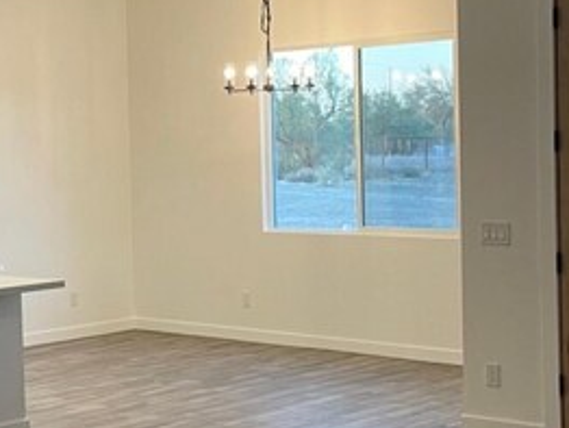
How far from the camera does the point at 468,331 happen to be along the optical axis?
6956 millimetres

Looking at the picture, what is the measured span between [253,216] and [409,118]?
156 centimetres

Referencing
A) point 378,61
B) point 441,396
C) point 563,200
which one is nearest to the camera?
point 563,200

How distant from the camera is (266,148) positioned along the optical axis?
10117 millimetres

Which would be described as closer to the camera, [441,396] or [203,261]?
[441,396]

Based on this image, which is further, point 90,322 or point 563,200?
point 90,322

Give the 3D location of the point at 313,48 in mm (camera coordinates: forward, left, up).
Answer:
(9752, -216, 1239)

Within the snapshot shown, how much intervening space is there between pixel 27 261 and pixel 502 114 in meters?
4.64

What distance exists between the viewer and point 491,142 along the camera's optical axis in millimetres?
6808

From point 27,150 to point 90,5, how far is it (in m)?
1.39

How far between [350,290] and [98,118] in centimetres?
265

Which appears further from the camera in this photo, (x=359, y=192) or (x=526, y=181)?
(x=359, y=192)

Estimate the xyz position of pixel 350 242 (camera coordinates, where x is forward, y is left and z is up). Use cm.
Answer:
(958, -48, -20)

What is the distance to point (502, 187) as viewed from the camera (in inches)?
267

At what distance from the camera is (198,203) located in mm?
10505

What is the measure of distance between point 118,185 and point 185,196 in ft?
2.14

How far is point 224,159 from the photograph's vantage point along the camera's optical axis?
10.3 metres

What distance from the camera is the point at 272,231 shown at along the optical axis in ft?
33.0

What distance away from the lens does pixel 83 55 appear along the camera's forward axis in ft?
34.4

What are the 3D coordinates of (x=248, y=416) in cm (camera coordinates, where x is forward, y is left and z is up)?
(746, 21, -116)

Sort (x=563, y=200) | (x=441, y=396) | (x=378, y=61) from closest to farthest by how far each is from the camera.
(x=563, y=200) < (x=441, y=396) < (x=378, y=61)

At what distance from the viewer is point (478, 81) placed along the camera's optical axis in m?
6.84

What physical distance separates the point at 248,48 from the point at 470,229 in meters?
3.65
